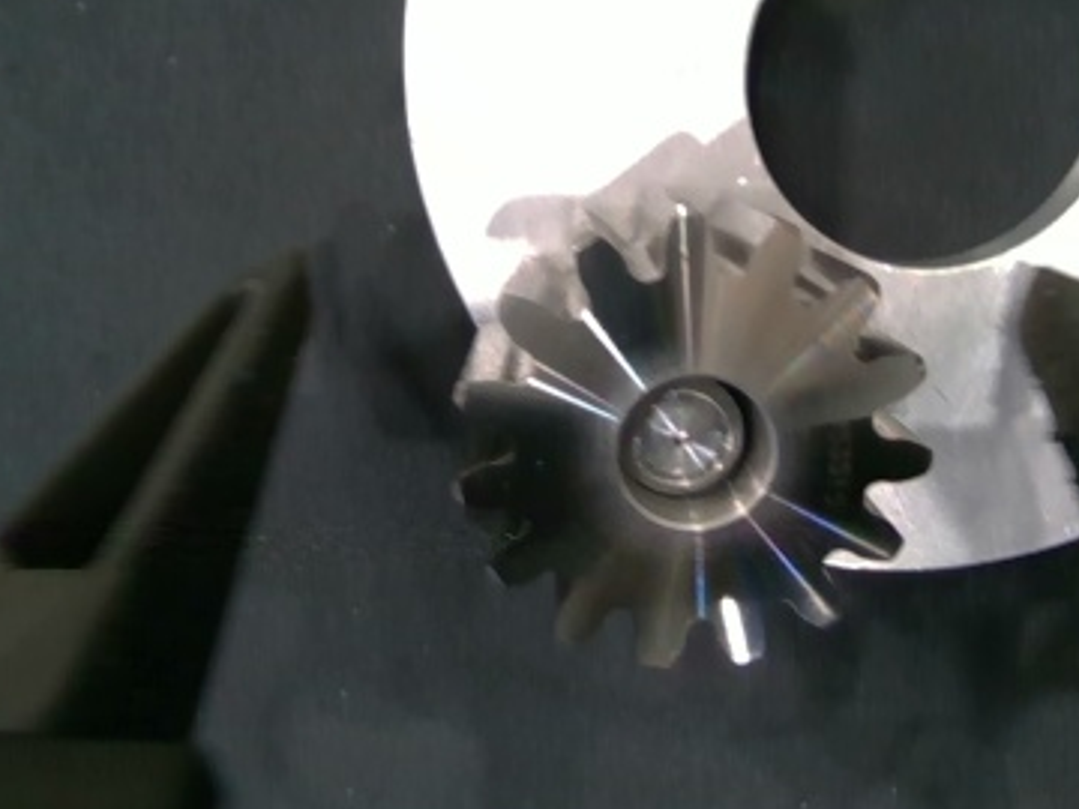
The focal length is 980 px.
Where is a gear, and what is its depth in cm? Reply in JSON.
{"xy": [675, 400], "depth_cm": 10.1}
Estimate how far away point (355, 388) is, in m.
0.143
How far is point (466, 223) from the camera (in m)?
0.129
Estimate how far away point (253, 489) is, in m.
0.102
